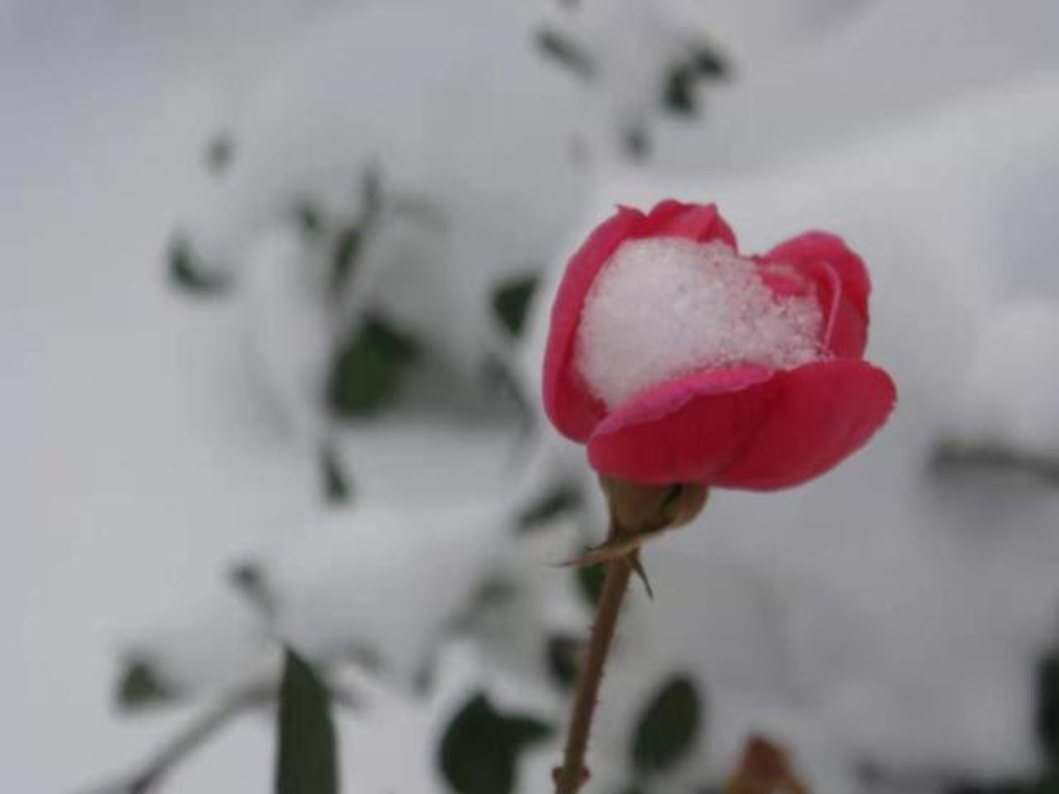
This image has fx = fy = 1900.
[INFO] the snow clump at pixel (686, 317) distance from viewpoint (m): 0.237
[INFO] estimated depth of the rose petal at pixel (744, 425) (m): 0.229
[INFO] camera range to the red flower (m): 0.224
